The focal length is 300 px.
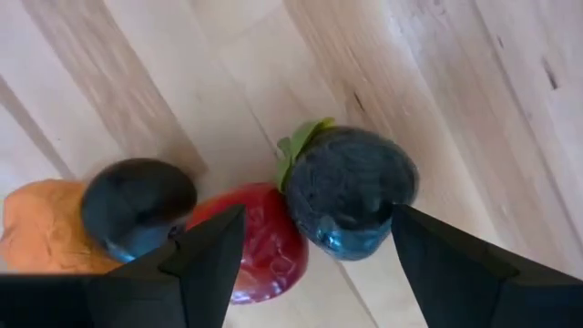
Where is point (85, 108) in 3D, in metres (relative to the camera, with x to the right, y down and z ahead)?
(-0.135, -0.036, 0.190)

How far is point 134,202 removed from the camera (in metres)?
0.146

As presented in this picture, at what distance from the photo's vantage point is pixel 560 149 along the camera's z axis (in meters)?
0.148

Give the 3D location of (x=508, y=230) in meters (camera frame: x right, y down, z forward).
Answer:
(0.121, 0.037, 0.164)

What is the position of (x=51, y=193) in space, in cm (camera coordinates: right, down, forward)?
(-13.8, 1.7, 16.6)

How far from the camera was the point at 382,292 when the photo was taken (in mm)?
188

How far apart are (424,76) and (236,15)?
4.12 inches

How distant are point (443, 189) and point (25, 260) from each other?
235 mm

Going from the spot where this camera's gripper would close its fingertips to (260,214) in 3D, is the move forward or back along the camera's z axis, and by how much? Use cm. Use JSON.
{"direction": "forward", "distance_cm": 2.9}

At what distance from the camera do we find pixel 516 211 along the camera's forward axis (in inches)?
6.30

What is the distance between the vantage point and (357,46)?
15.2cm

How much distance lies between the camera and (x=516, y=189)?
6.17 inches

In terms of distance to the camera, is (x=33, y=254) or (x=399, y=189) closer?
(x=399, y=189)

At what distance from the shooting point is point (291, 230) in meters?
0.143

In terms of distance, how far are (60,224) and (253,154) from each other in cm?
11.3

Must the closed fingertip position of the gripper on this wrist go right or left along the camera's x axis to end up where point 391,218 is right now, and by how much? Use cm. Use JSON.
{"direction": "right", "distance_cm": 2.9}

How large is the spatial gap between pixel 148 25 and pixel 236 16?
0.175 ft

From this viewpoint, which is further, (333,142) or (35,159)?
(35,159)

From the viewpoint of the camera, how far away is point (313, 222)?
12.4cm

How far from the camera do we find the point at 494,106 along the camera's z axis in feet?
0.485

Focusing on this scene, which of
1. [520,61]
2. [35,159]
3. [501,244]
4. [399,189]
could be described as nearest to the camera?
[399,189]

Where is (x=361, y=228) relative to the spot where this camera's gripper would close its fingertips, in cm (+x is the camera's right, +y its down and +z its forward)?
(1.7, 0.7, 0.9)

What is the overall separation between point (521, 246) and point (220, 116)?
188mm

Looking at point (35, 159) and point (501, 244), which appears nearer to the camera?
point (501, 244)

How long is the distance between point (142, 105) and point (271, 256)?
0.406 feet

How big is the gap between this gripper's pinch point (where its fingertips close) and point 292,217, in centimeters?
2.9

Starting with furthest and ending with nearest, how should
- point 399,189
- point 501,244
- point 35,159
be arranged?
point 35,159
point 501,244
point 399,189
